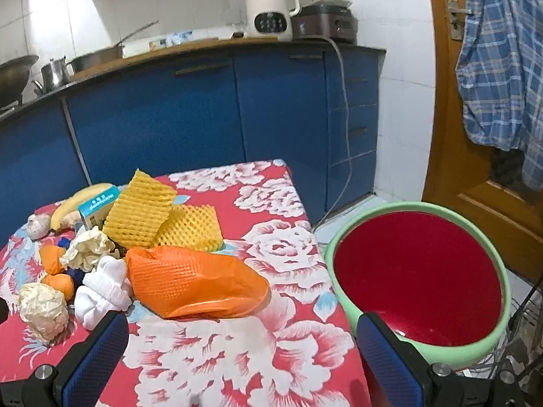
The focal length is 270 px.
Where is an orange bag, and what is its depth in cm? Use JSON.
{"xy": [177, 282], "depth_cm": 21.5}
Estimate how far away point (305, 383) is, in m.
0.16
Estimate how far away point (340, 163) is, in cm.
110.2
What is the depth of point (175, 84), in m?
0.61
